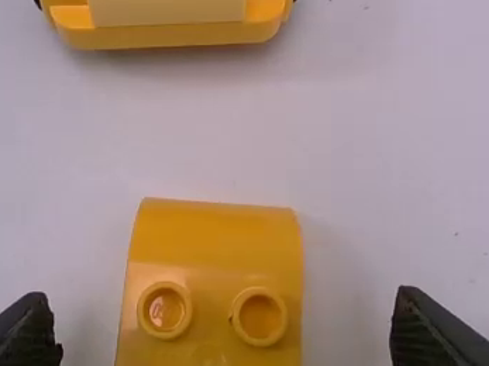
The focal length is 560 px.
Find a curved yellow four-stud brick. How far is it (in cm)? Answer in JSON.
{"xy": [209, 365], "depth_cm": 9.2}
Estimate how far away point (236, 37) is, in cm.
12.5
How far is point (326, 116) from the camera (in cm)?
13.4
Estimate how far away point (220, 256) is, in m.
0.10
